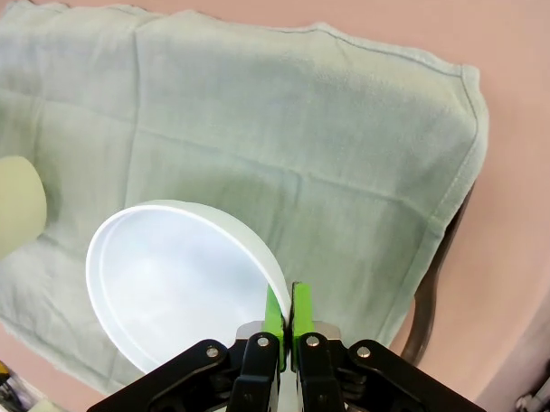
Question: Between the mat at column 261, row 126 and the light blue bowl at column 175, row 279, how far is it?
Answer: 3.7 in.

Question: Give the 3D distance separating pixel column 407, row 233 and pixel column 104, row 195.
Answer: 7.7 in.

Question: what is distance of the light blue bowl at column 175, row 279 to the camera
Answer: 6.5 in.

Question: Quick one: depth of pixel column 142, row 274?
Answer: 6.4 in.

